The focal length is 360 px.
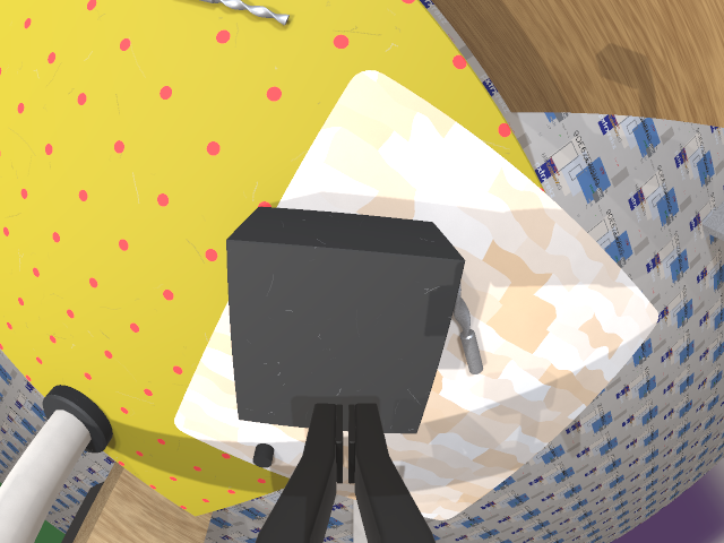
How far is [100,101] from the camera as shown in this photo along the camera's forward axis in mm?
184

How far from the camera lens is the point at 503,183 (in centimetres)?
22.2

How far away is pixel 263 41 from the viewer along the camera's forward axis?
7.13 inches

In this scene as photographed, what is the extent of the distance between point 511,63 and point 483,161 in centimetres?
74.2

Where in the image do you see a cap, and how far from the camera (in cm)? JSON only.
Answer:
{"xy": [263, 455], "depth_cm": 29.3}

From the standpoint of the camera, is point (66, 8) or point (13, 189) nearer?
point (66, 8)

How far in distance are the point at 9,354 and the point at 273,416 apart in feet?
1.16

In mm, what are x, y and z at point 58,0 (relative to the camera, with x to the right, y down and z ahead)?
(-220, -205, 145)

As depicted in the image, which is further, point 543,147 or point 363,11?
point 543,147

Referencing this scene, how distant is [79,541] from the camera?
26.76 inches

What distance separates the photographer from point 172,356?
265 millimetres

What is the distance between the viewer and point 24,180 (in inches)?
7.76

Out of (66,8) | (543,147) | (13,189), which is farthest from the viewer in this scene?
(543,147)

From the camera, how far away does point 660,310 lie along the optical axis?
1.27 m

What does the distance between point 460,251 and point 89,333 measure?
315mm

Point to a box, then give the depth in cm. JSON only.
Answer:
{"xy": [337, 313], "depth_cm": 17.4}

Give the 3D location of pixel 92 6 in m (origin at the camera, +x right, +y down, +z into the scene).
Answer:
(-0.184, -0.189, 0.154)

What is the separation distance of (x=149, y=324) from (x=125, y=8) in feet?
0.79

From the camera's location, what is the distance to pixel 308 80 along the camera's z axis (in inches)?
7.60
